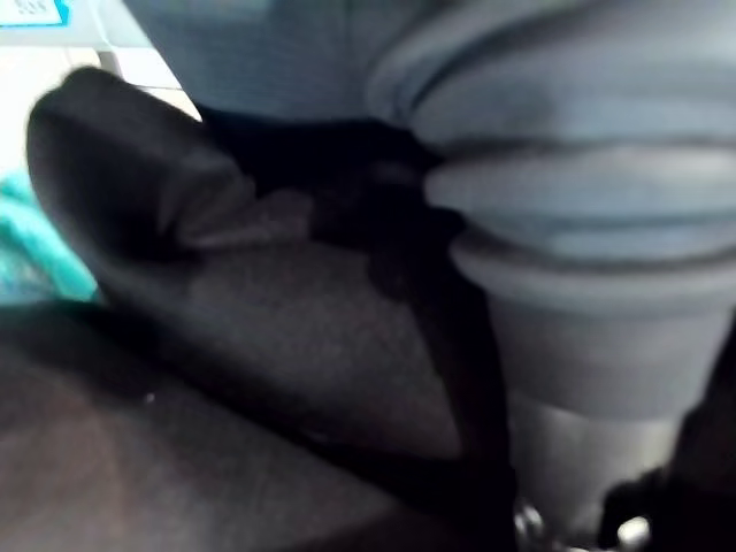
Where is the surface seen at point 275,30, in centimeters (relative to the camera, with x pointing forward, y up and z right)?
(7.6, 5.6, -2.1)

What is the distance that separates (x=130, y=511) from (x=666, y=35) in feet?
0.417

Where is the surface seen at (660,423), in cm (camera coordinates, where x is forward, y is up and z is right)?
(6.8, -2.4, 5.4)

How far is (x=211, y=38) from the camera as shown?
8.0 cm

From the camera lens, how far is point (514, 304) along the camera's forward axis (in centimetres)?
6.5

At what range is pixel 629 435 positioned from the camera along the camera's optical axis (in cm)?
7.0

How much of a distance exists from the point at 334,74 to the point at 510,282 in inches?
2.33

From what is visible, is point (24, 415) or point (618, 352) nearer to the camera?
point (618, 352)

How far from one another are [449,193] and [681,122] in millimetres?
32

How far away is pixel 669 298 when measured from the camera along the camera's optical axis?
5.4cm

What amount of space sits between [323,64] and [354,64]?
1.1 cm

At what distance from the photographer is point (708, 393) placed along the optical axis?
3.67 inches

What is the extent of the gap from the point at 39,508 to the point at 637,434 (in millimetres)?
128

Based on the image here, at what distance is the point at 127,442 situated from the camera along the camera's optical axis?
0.090 meters

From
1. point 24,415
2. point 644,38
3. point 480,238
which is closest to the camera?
point 644,38

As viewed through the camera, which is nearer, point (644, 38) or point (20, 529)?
point (644, 38)

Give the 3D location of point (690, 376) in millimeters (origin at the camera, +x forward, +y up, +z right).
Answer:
(63, -14, 55)

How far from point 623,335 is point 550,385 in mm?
17

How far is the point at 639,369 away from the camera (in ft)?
0.204

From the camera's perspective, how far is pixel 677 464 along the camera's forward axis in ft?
0.247

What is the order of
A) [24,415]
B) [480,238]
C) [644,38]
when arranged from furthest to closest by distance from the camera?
[24,415] → [480,238] → [644,38]

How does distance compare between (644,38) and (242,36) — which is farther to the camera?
(242,36)

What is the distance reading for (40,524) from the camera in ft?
0.256
